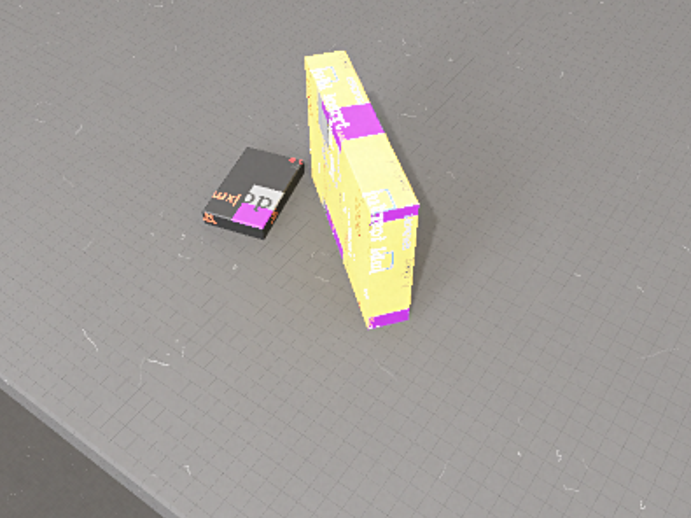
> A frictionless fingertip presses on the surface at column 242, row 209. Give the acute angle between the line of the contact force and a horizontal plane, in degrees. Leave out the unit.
90
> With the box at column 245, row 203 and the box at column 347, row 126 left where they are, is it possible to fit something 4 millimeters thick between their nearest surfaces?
Yes
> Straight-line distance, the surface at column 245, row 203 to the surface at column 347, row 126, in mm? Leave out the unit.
108
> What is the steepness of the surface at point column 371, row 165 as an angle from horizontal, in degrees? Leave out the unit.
0
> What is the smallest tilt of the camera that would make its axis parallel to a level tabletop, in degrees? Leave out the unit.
50
